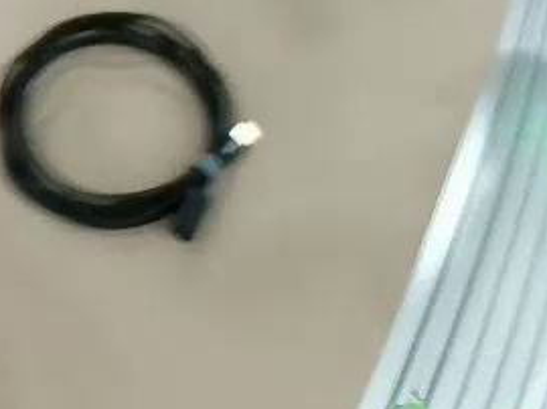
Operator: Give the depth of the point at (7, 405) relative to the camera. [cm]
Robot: 38.2
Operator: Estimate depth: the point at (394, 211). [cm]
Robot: 50.5
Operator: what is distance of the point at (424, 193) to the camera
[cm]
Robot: 51.8
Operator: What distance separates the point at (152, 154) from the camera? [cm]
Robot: 46.7
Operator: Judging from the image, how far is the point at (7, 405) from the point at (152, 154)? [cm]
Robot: 18.3
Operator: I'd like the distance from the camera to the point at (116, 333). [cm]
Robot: 41.7
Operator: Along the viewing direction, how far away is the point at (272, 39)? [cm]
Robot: 53.1
